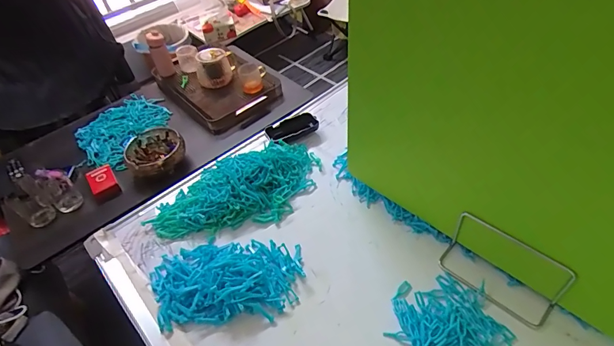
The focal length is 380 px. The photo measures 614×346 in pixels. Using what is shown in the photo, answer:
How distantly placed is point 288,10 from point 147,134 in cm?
117.4

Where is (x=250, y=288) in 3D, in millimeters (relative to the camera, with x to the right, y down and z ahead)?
(-79, 162, 540)

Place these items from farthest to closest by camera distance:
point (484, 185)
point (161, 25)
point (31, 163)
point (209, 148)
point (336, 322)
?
point (161, 25) → point (31, 163) → point (209, 148) → point (484, 185) → point (336, 322)

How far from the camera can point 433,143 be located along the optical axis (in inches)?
25.57

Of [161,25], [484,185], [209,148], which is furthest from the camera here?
[161,25]

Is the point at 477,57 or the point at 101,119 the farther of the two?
the point at 101,119

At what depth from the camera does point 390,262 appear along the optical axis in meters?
0.577

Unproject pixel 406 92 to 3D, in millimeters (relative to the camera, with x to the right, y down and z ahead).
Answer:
(151, -121, 577)

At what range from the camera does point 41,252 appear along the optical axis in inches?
32.91

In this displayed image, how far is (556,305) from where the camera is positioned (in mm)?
508

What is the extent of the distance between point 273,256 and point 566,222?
0.511 meters

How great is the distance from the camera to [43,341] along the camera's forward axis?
0.796 metres

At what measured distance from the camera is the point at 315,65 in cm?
194.7

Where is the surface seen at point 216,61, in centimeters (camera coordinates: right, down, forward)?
(-25.3, -31.3, 107.7)

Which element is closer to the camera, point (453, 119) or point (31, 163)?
point (453, 119)

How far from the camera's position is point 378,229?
2.040ft

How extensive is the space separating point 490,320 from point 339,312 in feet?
0.648

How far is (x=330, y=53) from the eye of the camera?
196.7 cm

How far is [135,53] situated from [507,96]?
5.368 feet

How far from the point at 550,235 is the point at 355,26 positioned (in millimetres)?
513

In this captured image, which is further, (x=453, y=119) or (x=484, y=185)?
(x=484, y=185)

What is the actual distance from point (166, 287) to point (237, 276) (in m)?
0.111

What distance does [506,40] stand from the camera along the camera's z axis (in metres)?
0.556
